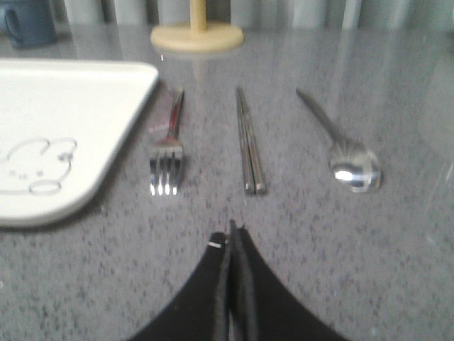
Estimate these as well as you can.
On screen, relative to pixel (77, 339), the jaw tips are higher.
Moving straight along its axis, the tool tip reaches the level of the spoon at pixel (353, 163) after 15.3 centimetres.
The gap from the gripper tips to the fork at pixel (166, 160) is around 15.3 centimetres.
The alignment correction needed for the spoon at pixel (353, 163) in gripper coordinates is 9.4 centimetres to the right and 2.4 centimetres down.
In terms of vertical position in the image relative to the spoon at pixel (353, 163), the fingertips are further down.
